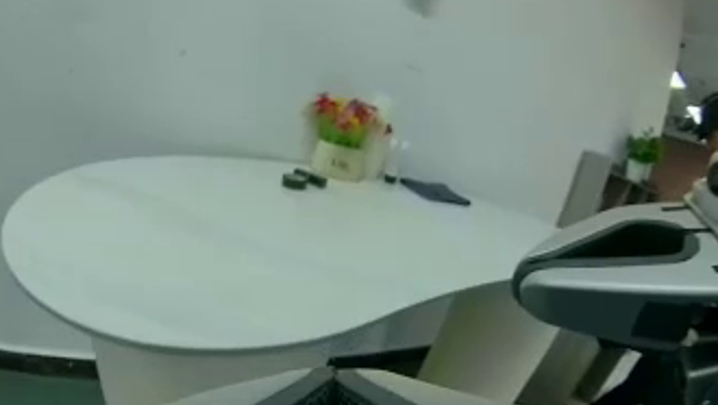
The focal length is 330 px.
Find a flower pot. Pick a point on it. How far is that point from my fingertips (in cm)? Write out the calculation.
Where the fingertips would meet: at (345, 361), depth ≈ 11.0 cm
Flower pot: at (333, 162), depth ≈ 75.3 cm
Forward = object depth − fingertip depth = 75.3 − 11.0 = 64.3 cm
Right of the fingertips ≈ 1.7 cm
Down from the fingertips ≈ -16.5 cm
Distance = √(forward² + right² + down²) = √(64.3² + 1.7² + (-16.5)²) = 66.4 cm
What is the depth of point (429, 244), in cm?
49.5
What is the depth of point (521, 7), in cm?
85.8
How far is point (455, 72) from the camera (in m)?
0.872
